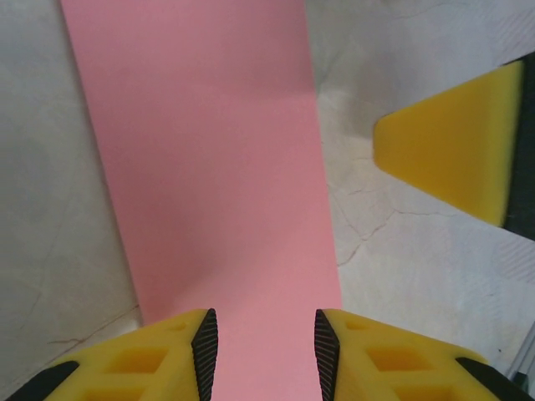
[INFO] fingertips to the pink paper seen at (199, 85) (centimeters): 7.9
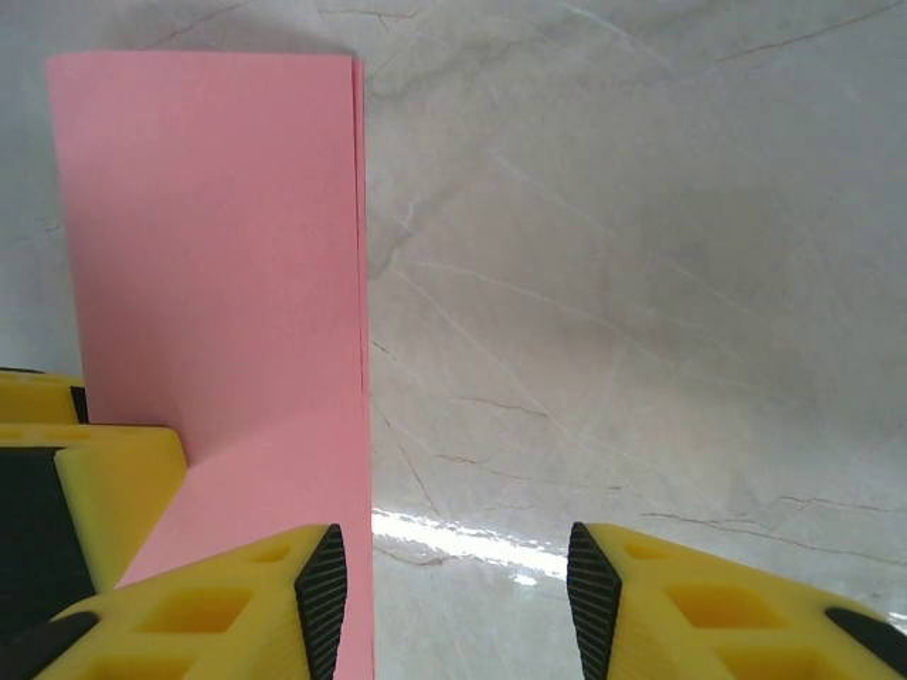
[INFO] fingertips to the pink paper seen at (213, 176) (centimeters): 11.7
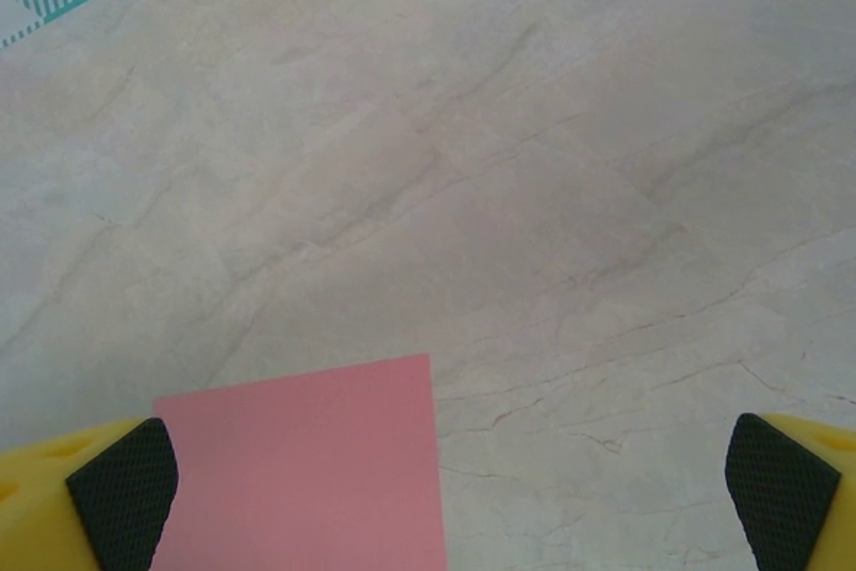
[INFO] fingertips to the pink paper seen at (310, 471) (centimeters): 23.7
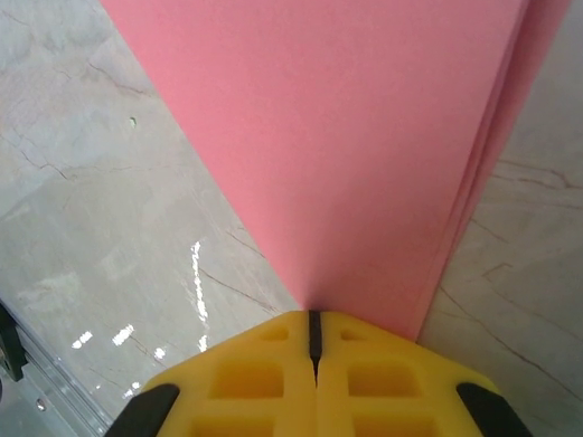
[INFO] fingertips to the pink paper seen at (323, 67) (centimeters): 5.7
